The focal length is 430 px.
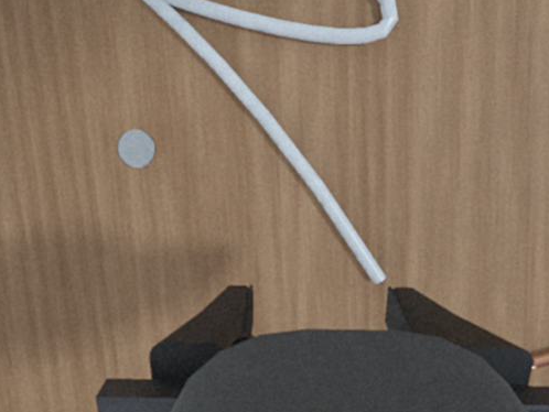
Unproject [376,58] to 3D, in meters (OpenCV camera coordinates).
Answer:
(0.046, -0.066, 0.193)

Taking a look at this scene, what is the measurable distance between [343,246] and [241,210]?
52mm

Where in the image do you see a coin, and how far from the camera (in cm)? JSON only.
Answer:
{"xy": [137, 148], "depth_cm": 20.8}

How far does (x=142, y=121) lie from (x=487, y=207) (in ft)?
0.552

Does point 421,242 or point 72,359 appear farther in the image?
point 72,359

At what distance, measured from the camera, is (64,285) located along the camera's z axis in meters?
0.226

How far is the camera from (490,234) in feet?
0.658

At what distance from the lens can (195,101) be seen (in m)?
0.204

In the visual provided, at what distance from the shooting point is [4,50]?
20.9 cm

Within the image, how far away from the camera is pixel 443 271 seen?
0.205 m

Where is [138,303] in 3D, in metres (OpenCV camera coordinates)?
(-0.071, 0.051, 0.223)

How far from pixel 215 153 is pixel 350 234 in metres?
0.075

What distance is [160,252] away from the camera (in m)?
0.218

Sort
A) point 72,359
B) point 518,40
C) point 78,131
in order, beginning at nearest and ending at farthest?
1. point 518,40
2. point 78,131
3. point 72,359

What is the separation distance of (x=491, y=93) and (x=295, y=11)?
0.094m

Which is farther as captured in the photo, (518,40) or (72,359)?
(72,359)

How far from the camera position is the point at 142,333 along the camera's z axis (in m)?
0.226

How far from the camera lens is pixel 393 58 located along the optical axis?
0.631 feet
